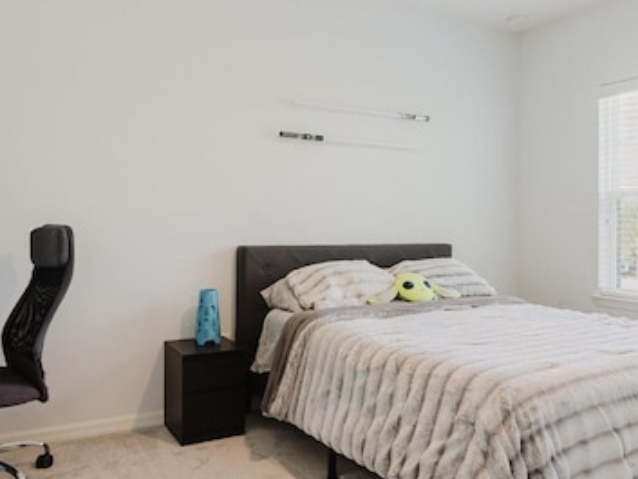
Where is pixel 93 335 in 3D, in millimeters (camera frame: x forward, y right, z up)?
(3371, -1270, -542)

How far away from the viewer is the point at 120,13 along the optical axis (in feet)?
11.3

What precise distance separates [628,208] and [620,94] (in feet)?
2.69

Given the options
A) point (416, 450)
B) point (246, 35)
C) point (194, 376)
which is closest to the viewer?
point (416, 450)

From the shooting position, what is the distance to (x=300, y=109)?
398 cm

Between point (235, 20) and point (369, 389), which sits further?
point (235, 20)

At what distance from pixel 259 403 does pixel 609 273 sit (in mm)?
2725

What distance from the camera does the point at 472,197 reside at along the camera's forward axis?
476cm

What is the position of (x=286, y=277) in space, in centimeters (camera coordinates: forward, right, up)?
(369, -20, -24)

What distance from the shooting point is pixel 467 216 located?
4737mm

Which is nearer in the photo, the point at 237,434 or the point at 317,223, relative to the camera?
the point at 237,434

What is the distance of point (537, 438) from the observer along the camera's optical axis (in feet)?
5.73

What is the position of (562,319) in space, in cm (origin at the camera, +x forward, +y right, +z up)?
(303, 128, -42)

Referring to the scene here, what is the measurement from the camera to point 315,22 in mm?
4029

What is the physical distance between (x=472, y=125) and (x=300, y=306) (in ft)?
7.65

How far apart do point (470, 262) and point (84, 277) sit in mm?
2912

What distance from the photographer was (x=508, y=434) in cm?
174

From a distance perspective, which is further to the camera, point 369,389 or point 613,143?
point 613,143

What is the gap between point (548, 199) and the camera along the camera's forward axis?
4722 mm

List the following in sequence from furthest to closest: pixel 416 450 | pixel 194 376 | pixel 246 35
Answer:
pixel 246 35, pixel 194 376, pixel 416 450

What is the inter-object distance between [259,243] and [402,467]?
204 centimetres

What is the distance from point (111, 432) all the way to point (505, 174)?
3.57m

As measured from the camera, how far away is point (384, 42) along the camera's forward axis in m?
4.31
